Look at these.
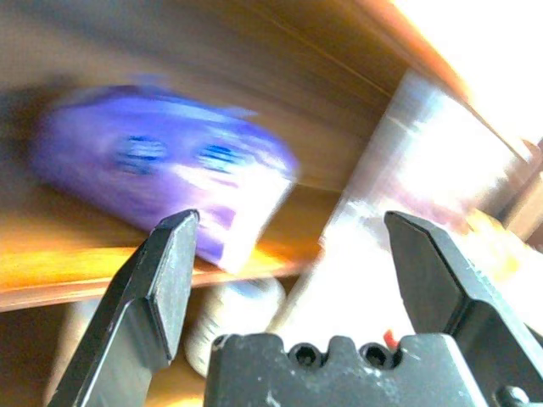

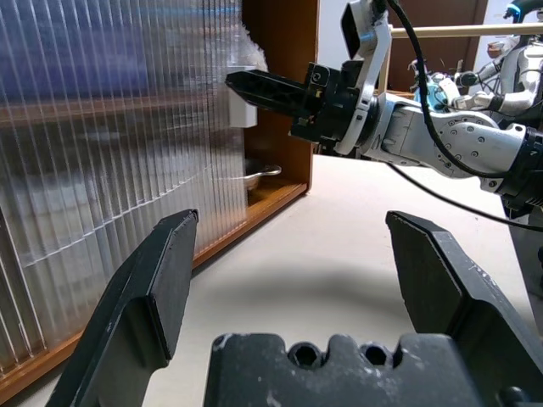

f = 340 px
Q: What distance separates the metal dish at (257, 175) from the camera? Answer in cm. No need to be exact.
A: Looks like 50cm.
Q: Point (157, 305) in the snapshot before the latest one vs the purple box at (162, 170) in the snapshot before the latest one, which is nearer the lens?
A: That would be point (157, 305) in the snapshot before the latest one.
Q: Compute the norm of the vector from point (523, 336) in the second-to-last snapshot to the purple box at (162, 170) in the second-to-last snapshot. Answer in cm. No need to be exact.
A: Close to 16cm.
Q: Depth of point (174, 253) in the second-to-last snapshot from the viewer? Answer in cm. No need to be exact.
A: About 8cm from the camera.
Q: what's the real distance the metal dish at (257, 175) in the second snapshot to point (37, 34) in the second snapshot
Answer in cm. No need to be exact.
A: roughly 34cm
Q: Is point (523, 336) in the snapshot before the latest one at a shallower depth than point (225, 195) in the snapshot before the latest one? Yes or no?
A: yes
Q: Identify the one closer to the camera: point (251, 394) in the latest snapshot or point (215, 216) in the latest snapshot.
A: Point (251, 394) in the latest snapshot is in front.
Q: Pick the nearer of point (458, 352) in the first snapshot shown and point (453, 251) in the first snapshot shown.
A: That's point (458, 352) in the first snapshot shown.
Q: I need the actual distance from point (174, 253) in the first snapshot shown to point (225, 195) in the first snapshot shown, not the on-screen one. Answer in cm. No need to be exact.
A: 10cm or so.
